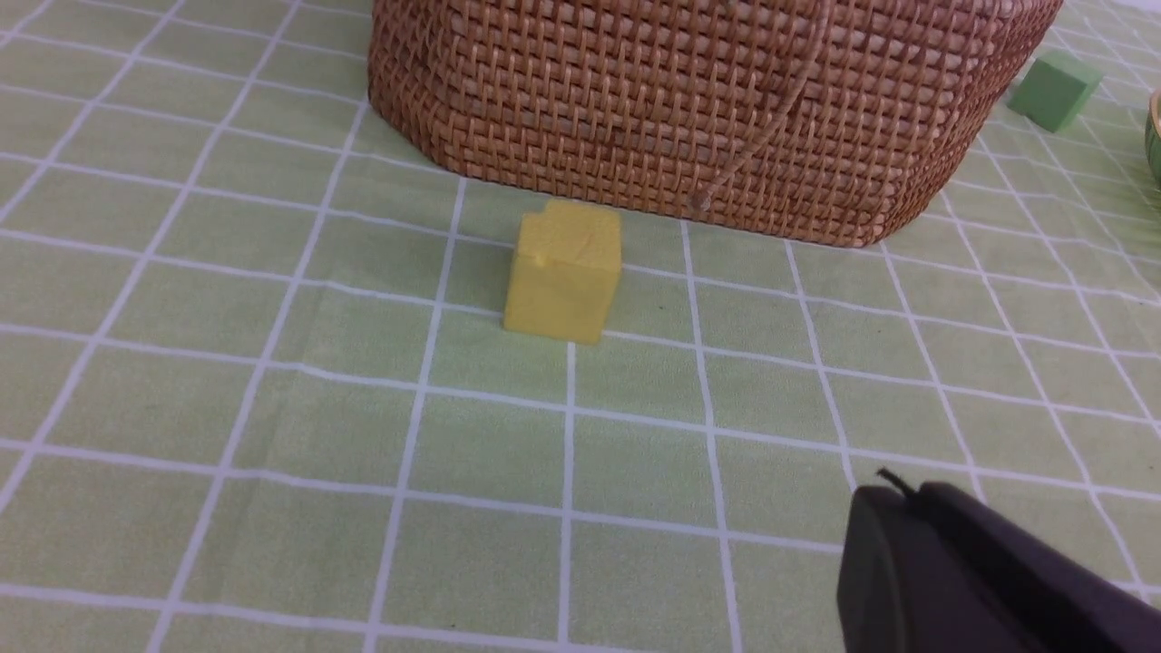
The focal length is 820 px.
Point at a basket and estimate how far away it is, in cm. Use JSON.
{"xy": [707, 101], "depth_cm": 30.7}
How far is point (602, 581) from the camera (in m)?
0.219
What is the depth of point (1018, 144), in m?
0.503
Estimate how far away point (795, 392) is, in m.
0.297
